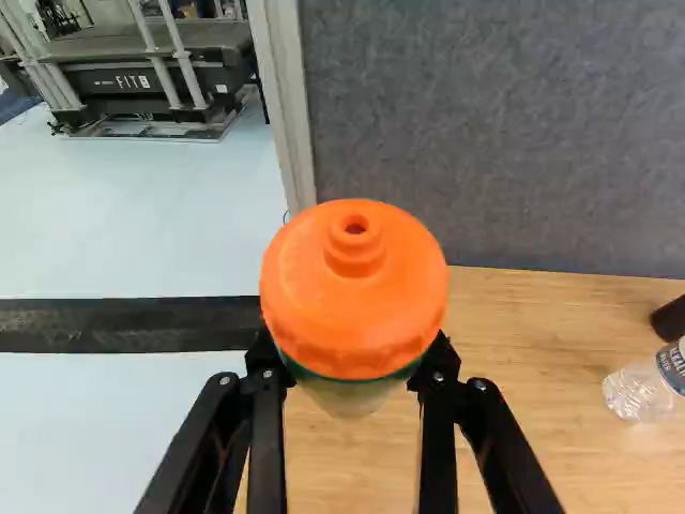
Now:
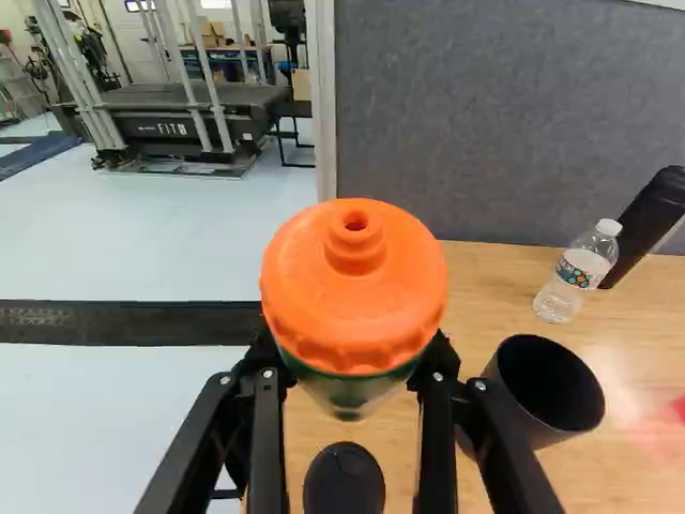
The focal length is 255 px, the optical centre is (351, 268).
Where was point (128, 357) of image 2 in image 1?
[100, 366]
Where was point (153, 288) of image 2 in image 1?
[123, 281]
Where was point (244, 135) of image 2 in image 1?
[217, 87]
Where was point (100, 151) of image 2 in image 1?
[55, 113]
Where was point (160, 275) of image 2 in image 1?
[130, 265]
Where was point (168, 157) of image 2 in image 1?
[135, 117]
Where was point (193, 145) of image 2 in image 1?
[160, 100]
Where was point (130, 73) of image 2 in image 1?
[89, 13]
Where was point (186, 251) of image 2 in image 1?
[159, 234]
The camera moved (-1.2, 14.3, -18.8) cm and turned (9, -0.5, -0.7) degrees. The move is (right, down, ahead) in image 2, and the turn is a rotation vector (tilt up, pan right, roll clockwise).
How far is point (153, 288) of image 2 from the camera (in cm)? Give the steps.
Same point in image 1: (123, 281)
Lens distortion: small
With the camera's turn undone = (123, 281) rotated by (-9, 0.5, 0.7) degrees = (122, 319)
Parallax in x = 122 - 153 = -31 px
Pixels from centre = 122 - 351 = -229 px
Depth = (focal length * move right - pixels from centre * move ahead) / parallax = (255 * (-1.2) - (-229) * (-18.8)) / (-31) = (-306 - 4305.2) / (-31) = -4611.2 / (-31) = 148.7 cm
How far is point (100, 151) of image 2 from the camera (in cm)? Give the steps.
Same point in image 1: (55, 113)
Lens distortion: too large to triangulate
Depth ~ 250.9 cm
